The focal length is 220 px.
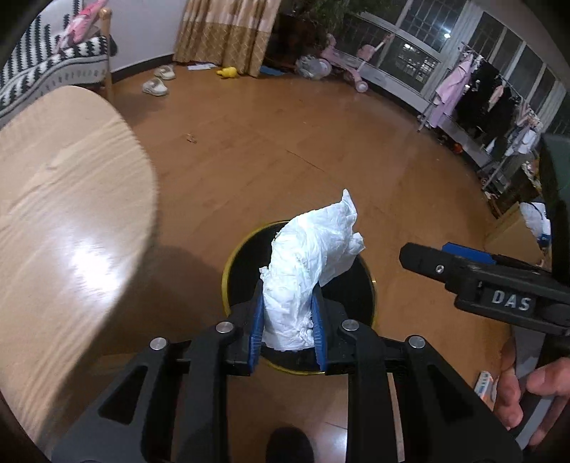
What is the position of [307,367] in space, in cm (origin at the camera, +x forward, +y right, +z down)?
(25.2, 2.9, 18.3)

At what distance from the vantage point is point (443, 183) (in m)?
1.32

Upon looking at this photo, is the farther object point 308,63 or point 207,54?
point 308,63

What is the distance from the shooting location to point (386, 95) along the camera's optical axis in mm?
2259

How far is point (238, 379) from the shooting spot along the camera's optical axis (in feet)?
1.34

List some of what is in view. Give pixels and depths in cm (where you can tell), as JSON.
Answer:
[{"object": "crumpled white tissue", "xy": [314, 264], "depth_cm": 11.3}, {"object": "pink tricycle", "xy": [355, 74], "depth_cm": 190.6}, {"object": "round wooden table", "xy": [64, 221]}, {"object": "clothes rack", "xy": [474, 89]}]

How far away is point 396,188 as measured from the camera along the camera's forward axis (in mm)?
1015

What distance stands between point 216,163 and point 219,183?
10.3 cm

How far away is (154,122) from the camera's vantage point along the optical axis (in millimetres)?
814

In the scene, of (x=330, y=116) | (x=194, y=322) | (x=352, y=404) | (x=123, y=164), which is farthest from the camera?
(x=330, y=116)

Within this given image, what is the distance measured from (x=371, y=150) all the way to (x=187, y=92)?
117.7cm

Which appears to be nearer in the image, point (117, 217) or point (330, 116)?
point (117, 217)

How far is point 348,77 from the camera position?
1998 millimetres

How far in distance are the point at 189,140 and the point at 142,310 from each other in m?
0.68

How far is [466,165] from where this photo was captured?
78.81 inches

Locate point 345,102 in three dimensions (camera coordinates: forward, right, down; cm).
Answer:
(159.5, 51.3, -110.1)

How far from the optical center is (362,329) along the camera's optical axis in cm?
7.3

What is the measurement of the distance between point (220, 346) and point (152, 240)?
66 millimetres
